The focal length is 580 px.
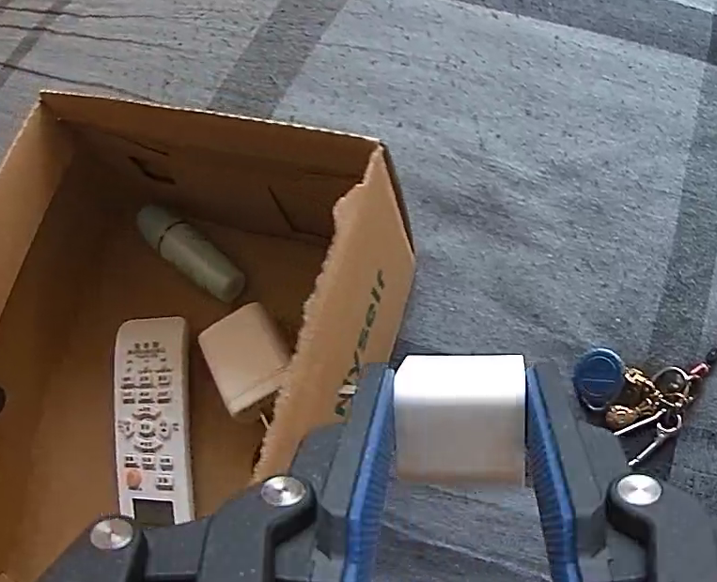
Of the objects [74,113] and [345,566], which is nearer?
[345,566]

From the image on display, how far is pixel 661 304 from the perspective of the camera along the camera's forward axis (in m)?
0.28

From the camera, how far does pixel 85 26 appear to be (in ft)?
1.57

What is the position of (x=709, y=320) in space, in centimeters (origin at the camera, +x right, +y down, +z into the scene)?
(18.9, 2.0, 27.3)

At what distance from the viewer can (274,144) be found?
0.24 metres

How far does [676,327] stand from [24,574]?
435 millimetres

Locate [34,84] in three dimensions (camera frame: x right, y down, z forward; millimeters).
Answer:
(-317, -182, 463)

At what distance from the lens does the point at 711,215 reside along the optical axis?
29.1 centimetres

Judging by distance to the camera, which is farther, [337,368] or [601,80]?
[601,80]

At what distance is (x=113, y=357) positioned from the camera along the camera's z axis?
13.47 inches

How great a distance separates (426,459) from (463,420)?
0.01 meters

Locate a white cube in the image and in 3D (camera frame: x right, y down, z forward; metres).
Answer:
(459, 418), at (0.021, 0.027, 0.119)

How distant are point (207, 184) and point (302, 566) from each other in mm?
270

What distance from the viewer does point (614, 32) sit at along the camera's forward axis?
34.7 centimetres

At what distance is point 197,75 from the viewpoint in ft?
1.34

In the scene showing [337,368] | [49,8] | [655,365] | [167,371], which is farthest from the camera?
[49,8]

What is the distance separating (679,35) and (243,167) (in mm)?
311

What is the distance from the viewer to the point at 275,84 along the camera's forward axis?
1.275 ft
